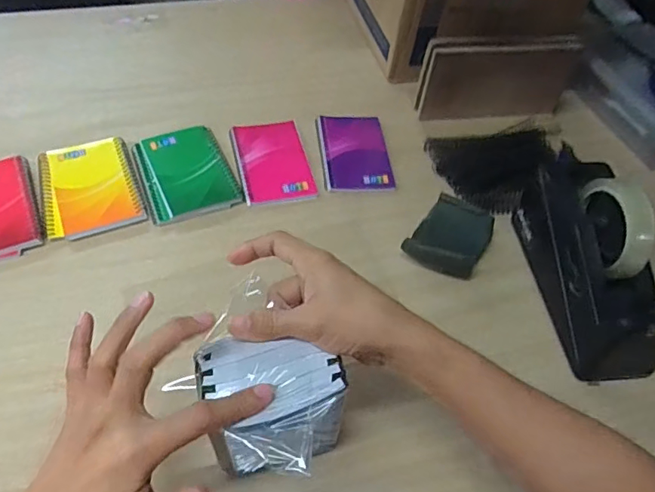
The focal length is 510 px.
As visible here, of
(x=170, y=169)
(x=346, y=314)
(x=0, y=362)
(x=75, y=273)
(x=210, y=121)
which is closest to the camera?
(x=346, y=314)

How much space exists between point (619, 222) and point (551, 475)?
0.257m

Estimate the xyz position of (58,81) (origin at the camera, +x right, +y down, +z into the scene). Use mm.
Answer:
(-369, -226, 700)

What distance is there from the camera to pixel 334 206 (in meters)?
0.590

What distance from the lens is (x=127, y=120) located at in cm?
66.5

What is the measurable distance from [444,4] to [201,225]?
0.432 m

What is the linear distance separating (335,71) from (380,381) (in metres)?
0.480

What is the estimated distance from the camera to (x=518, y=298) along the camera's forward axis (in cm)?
53.5

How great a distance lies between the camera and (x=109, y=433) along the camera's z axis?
11.05 inches

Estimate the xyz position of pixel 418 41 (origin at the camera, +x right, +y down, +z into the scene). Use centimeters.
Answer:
(12.6, -28.5, 70.8)

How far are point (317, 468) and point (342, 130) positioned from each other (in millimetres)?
417

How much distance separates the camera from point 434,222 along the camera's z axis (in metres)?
0.559

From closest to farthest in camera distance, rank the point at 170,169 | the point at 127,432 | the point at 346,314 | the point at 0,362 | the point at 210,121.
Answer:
the point at 127,432
the point at 346,314
the point at 0,362
the point at 170,169
the point at 210,121

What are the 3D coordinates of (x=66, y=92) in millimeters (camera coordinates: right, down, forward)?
(-353, -207, 688)

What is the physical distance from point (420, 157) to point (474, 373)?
0.381 m

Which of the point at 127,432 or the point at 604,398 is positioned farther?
the point at 604,398

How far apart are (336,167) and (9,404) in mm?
410

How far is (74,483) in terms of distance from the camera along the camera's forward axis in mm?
273

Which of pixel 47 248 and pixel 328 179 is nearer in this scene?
pixel 47 248

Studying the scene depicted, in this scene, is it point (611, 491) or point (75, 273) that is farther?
point (75, 273)

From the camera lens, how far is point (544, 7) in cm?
70.3

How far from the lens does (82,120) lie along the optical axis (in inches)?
25.75

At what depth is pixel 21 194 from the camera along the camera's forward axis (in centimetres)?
55.4
